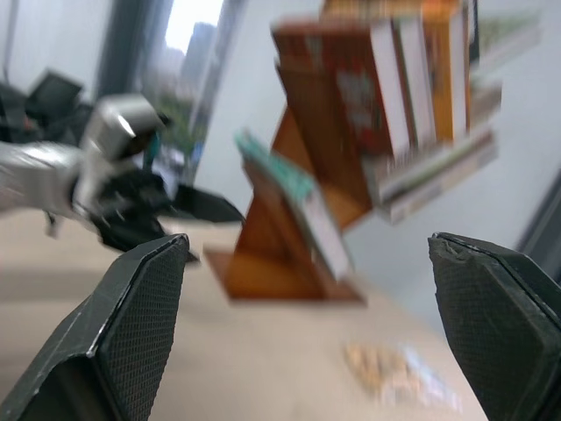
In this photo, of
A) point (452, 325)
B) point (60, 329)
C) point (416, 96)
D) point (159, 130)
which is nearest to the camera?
point (60, 329)

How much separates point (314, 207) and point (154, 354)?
344 mm

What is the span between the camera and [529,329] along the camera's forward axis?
2.40 inches

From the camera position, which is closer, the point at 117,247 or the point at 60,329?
the point at 60,329

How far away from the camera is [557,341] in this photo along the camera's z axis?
57 mm

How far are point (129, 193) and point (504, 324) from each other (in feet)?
0.964

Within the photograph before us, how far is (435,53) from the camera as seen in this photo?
0.373 m

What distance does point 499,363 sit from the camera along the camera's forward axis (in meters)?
0.069

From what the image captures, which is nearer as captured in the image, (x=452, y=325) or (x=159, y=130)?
(x=452, y=325)

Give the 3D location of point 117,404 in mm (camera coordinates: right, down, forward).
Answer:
(-29, 35, 62)

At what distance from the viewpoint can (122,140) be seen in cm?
26.6

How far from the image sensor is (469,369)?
0.262 feet

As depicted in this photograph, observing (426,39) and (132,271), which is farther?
(426,39)

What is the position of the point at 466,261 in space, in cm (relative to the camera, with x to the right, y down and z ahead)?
(4.5, 1.2, 8.0)

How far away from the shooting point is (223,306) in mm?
461

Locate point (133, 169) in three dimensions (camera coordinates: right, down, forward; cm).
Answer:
(-12.6, -3.7, 30.6)

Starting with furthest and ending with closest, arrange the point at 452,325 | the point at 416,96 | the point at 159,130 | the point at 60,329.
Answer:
the point at 416,96 → the point at 159,130 → the point at 452,325 → the point at 60,329

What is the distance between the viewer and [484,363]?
0.074 m

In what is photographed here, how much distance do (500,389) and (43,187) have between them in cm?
34.9

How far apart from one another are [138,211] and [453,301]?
273 mm

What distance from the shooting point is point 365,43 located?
0.351 meters

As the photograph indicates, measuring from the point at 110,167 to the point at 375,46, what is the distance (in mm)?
280

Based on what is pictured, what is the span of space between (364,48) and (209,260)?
38.4 cm
